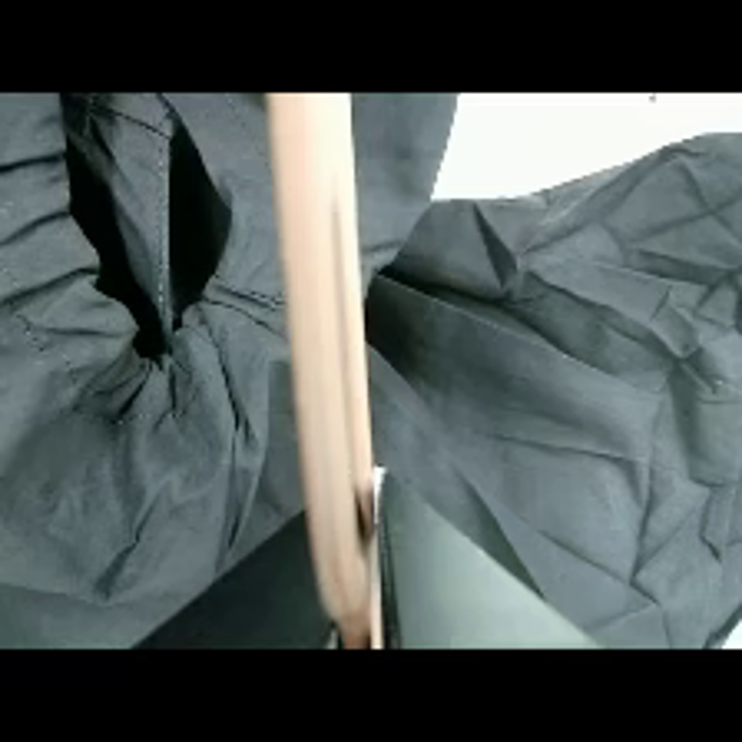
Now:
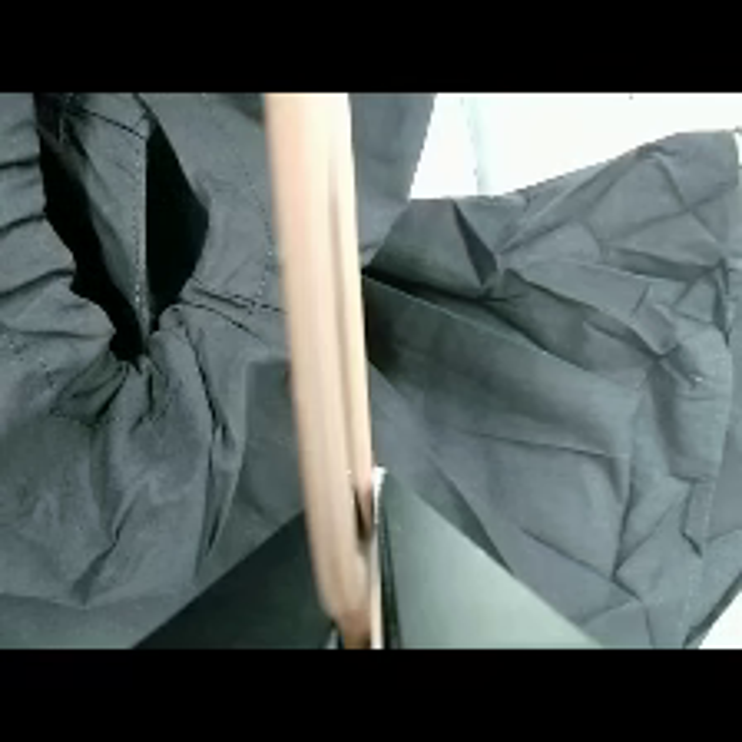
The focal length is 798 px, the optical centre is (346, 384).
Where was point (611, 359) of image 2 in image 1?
[631, 362]
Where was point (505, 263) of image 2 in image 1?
[525, 265]
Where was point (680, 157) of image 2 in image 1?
[704, 159]
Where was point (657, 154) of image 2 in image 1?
[680, 155]
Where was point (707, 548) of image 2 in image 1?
[726, 553]
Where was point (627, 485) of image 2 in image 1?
[647, 489]
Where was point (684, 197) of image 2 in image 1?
[706, 199]
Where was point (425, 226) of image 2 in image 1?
[445, 228]
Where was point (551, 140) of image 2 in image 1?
[573, 142]
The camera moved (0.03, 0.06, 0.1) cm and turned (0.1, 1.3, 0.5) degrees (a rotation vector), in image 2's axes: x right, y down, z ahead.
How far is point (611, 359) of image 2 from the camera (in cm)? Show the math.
In image 1: (631, 362)
Lens distortion: small
Without the rotation = (631, 362) rotated by (-0.1, -1.3, -0.5) degrees = (611, 361)
Disparity in y = 361 - 359 = 2 px, too small to triangulate
Estimated depth ~ 30.9 cm
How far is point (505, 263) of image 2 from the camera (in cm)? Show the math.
In image 1: (525, 265)
Lens distortion: small
Without the rotation = (525, 265) rotated by (-0.1, -1.3, -0.5) degrees = (505, 266)
Disparity in y = 266 - 263 = 3 px, too small to triangulate
Estimated depth ~ 30.0 cm
